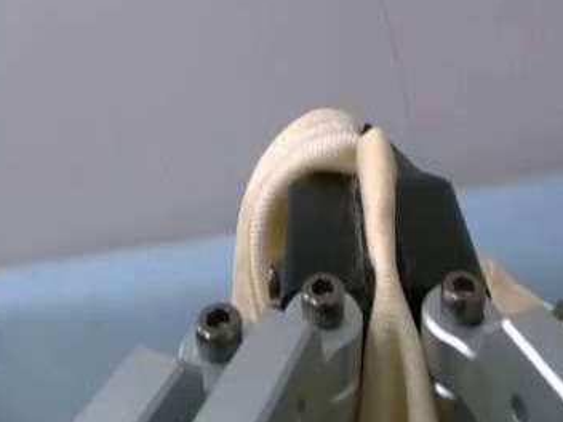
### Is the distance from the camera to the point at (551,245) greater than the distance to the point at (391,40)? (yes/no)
no

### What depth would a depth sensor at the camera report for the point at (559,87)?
48.3 cm

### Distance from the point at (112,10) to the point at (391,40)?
42.0 cm

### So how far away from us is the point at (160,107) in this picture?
77.4 cm

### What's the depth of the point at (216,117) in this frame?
72.4 cm

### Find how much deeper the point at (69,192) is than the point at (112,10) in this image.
21.5 cm

